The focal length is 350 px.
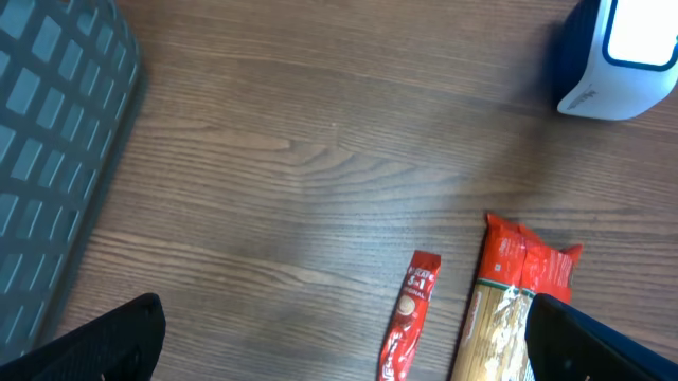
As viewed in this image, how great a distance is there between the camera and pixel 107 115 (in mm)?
287

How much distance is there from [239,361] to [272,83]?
27.6 cm

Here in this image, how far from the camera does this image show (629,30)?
0.318 meters

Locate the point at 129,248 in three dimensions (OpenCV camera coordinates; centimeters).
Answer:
(-20.0, 5.4, 32.3)

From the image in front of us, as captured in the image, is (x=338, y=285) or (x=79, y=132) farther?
(x=338, y=285)

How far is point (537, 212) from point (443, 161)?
4.30 inches

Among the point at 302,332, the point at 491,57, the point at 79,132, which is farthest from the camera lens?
the point at 491,57

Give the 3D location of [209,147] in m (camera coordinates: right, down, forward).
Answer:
(-0.134, -0.045, 0.348)

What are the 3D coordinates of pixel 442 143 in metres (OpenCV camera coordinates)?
(0.107, -0.051, 0.362)

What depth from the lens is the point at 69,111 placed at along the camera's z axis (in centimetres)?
24.4

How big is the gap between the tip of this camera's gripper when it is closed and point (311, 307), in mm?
239

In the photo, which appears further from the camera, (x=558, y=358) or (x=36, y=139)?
(x=36, y=139)

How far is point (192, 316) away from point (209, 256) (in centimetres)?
5.6

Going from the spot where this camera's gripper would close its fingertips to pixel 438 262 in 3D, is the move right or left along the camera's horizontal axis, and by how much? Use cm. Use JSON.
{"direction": "right", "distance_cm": 9.1}

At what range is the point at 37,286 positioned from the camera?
0.827 ft

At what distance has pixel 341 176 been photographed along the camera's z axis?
34.9cm

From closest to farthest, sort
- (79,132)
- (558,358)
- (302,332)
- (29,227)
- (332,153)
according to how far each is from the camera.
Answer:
1. (558,358)
2. (29,227)
3. (79,132)
4. (302,332)
5. (332,153)

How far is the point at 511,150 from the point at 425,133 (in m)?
0.094

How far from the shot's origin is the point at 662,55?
319mm

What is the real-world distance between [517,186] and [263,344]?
0.969 ft

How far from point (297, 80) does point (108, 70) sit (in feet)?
0.559

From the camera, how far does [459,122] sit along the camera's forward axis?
0.368 meters

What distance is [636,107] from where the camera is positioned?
1.137ft

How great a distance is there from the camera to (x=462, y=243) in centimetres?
34.0

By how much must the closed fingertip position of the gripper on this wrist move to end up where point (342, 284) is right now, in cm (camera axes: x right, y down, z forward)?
(0.3, 5.4, 23.1)

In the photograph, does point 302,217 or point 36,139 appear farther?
point 302,217

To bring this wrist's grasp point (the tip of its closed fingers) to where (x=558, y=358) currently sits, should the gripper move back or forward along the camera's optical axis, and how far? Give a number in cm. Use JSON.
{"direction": "back", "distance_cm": 2.4}
